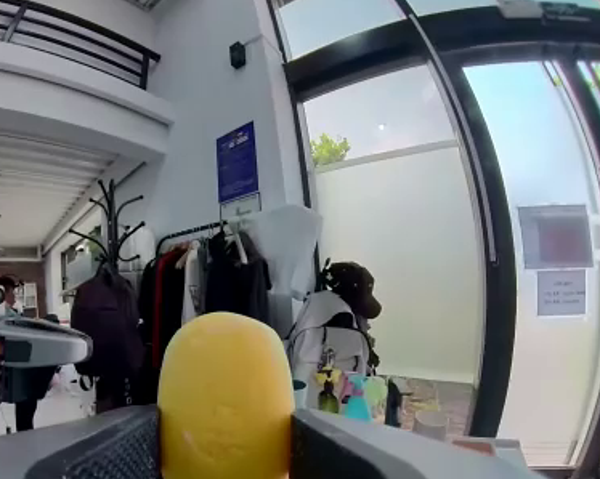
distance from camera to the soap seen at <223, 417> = 7 centimeters
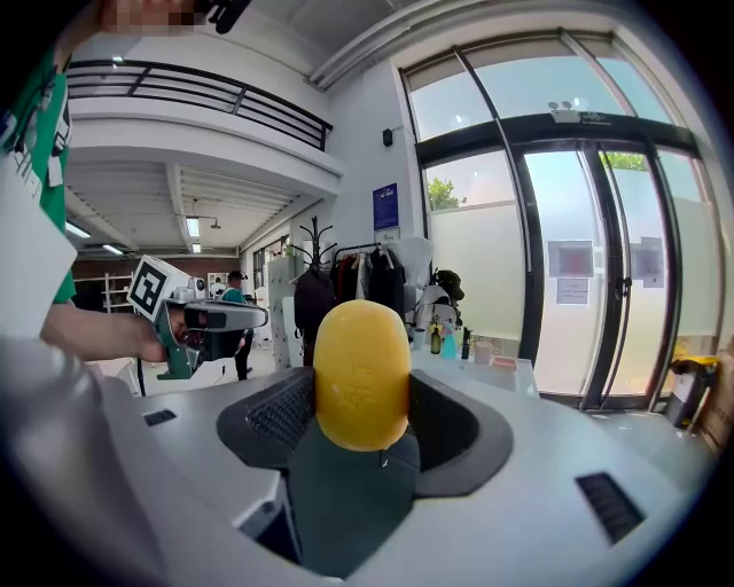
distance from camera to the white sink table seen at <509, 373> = 62 centimeters
